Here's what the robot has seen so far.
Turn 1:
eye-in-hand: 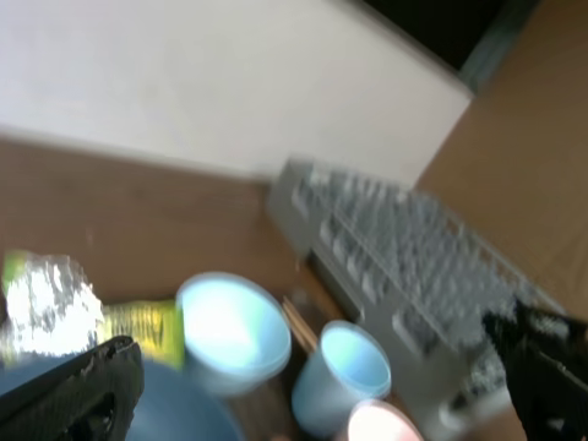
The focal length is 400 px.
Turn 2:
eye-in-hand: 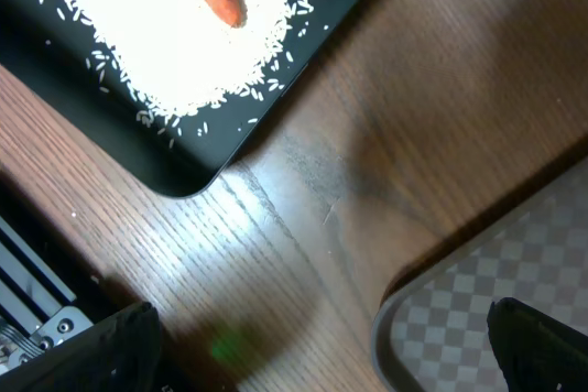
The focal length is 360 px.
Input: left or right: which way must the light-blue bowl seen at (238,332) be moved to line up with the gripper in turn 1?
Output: Right
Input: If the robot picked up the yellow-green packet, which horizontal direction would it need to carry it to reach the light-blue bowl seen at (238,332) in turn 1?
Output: Right
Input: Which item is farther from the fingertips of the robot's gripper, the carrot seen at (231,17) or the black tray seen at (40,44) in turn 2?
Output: The black tray
